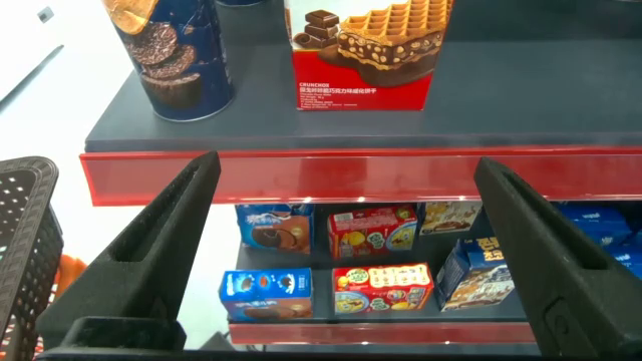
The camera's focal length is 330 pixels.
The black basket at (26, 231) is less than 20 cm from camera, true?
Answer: Nope
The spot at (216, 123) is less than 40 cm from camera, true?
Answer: Yep
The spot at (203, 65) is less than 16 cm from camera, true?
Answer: Nope
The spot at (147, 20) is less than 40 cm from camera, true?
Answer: Yep
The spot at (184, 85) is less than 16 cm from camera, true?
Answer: Nope
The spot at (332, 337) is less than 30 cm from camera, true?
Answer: Nope
